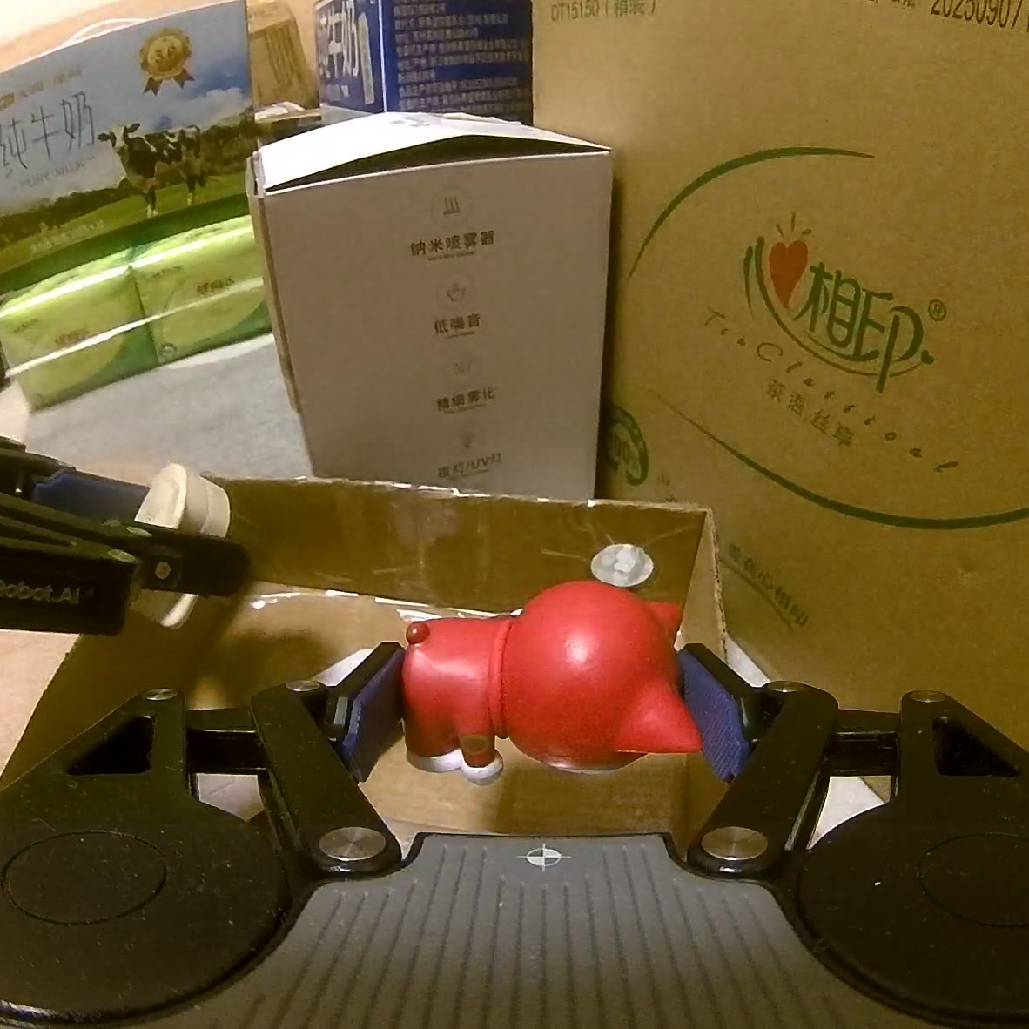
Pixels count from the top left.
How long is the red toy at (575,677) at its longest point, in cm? Best guess, 5.4 cm.
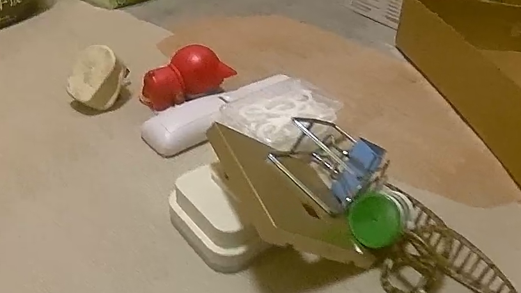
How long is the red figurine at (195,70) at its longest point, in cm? Best guess, 6.7 cm.
